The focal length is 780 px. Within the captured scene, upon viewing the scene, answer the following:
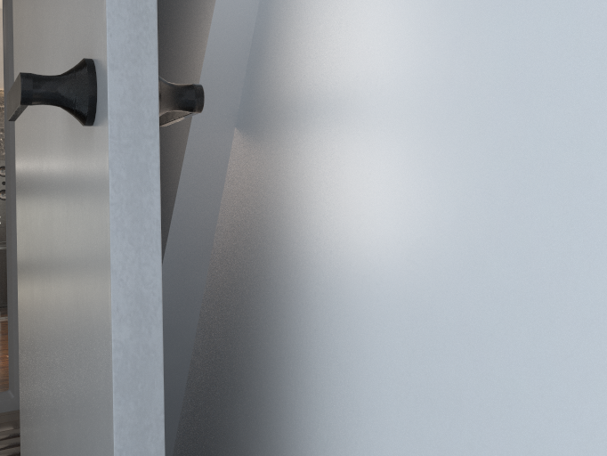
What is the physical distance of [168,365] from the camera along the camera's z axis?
1.16 metres

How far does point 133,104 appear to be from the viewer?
2.23 feet

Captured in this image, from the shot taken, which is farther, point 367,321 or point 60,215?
point 60,215

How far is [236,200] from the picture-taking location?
0.96 metres

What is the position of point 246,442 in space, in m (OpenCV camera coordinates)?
(-0.06, 0.25, 0.94)

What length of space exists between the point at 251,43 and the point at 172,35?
0.43ft

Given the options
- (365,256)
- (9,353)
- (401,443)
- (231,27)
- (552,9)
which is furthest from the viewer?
(9,353)

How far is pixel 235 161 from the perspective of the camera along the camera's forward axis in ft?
3.14

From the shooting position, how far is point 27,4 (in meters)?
1.28

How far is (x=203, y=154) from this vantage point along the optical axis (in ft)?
3.14

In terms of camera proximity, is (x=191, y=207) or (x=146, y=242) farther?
(x=191, y=207)

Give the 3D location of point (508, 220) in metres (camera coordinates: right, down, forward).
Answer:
(0.12, 0.00, 0.46)

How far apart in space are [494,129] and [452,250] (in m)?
0.09

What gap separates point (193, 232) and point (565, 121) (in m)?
0.68

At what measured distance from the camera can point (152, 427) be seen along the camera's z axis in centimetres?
69

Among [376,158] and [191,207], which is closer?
[376,158]

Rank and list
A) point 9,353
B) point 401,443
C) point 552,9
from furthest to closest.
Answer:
point 9,353, point 401,443, point 552,9

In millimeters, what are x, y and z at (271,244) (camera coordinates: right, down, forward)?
(-33, 17, 851)

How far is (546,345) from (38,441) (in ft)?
3.26

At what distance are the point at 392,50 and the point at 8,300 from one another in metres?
3.35

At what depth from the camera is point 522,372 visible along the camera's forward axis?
1.49 feet

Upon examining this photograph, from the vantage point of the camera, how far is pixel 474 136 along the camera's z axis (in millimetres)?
493

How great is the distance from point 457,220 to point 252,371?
0.47m
